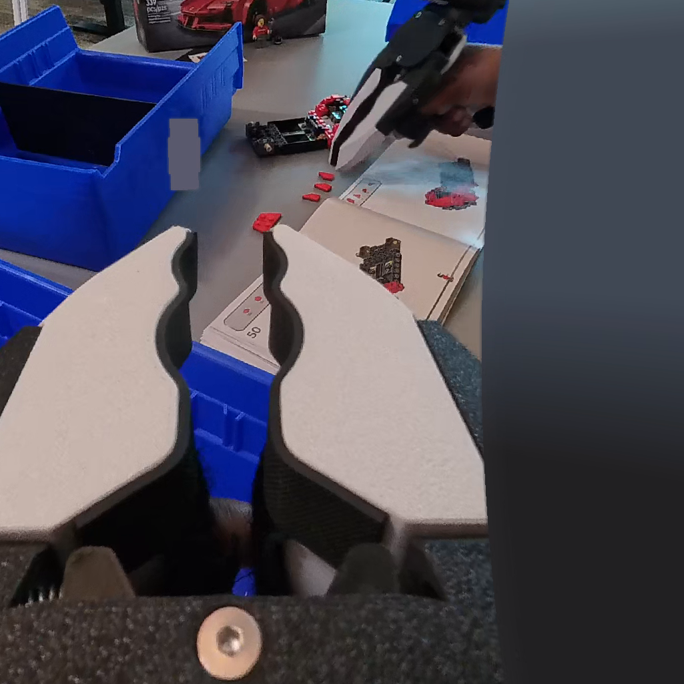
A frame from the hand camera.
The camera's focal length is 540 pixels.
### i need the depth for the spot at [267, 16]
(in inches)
27.6 in.

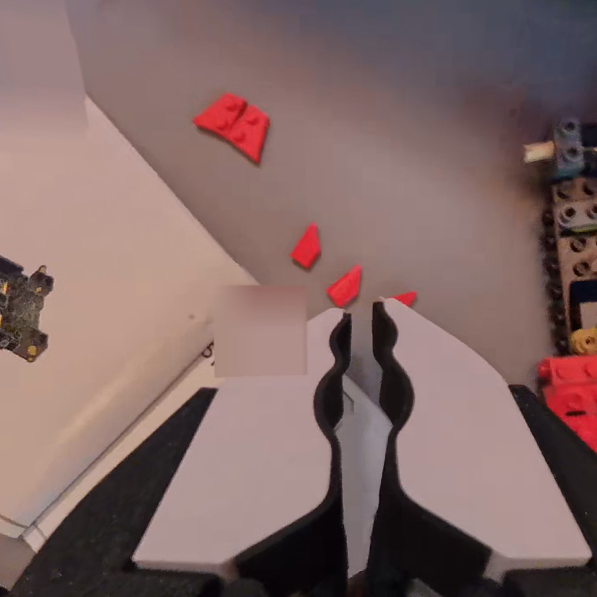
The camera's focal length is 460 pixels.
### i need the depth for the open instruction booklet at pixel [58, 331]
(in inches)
7.1 in.

